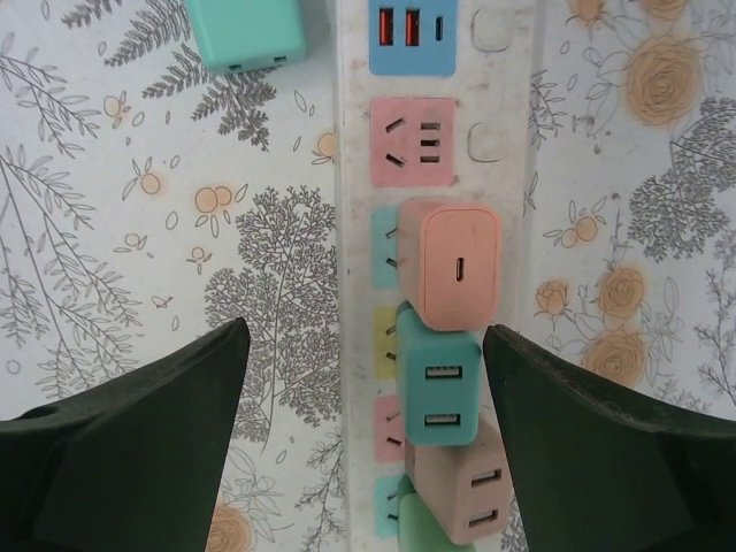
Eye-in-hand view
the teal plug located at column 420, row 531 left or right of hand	Right.
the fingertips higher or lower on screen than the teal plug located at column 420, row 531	Higher.
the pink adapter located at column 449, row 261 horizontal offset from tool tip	Right: 2.7 centimeters.
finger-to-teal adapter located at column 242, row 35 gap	11.8 centimeters.
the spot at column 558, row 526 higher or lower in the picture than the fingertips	Lower.
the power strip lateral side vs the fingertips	Right.
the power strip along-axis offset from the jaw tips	8.8 centimeters.
